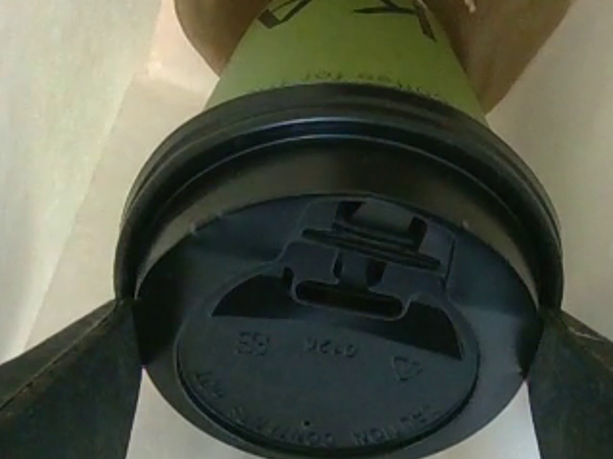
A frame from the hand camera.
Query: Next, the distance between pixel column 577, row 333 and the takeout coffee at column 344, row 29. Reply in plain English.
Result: Somewhere around 8.9 cm.
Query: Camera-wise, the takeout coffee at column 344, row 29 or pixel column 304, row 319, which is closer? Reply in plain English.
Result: Pixel column 304, row 319 sits closer.
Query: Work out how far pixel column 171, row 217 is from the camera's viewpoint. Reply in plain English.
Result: Roughly 13.2 cm from the viewpoint.
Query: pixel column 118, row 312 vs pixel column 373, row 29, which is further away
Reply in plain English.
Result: Pixel column 373, row 29 sits farther back.
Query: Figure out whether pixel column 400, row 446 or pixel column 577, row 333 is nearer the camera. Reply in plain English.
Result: Pixel column 577, row 333 is in front.
